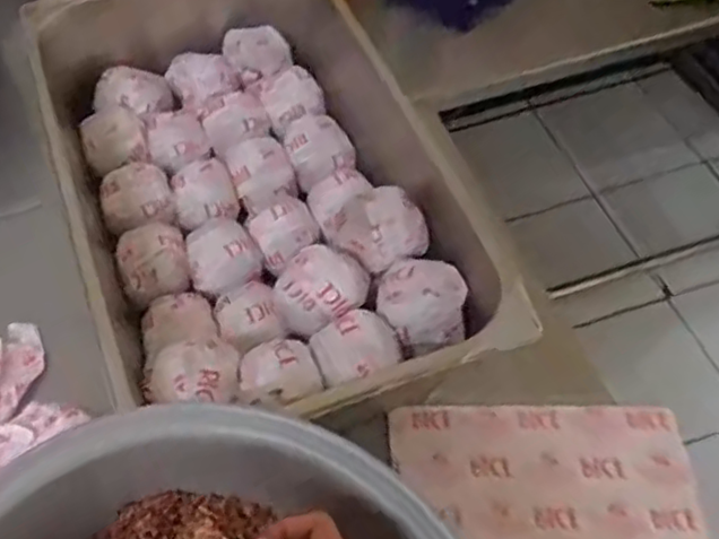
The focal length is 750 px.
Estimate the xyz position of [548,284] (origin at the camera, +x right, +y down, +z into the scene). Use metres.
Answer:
(0.476, 0.037, 2.046)

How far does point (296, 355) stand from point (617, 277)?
4.771 ft

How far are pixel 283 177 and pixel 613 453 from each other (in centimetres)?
40.1

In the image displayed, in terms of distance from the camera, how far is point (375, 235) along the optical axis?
675 mm

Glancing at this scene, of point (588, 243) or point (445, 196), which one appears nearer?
point (445, 196)

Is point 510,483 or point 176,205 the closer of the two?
point 510,483

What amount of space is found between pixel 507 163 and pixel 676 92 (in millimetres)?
429

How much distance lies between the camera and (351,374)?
608 mm

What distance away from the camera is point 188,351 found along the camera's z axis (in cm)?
59.3

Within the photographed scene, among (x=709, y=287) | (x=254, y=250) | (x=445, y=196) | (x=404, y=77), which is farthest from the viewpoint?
(x=709, y=287)

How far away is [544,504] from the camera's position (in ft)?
2.194

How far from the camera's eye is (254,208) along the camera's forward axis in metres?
0.778

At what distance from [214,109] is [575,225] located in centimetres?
128.0

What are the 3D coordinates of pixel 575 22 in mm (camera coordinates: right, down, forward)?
(329, -386, 1237)

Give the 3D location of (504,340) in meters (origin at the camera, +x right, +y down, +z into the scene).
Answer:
(0.105, 0.053, 0.589)

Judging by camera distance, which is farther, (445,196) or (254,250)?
(254,250)

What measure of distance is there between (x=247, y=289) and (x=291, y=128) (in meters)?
0.208

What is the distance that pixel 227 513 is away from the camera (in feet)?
1.832

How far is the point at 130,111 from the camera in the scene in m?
0.795

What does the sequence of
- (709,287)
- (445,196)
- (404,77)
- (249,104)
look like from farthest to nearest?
1. (709,287)
2. (404,77)
3. (249,104)
4. (445,196)

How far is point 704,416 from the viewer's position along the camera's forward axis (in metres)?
1.663

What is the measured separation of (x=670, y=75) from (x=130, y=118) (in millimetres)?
1527

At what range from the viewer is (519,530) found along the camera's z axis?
65.6 cm
